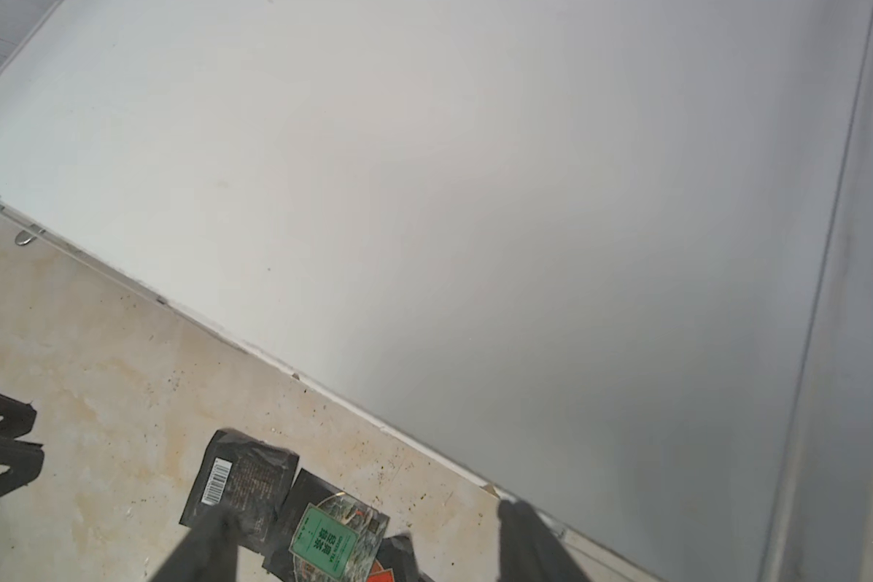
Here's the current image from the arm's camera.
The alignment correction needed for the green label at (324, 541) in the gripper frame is 4.1 cm left and 31.0 cm down.
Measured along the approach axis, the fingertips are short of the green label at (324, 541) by 19.7 cm.
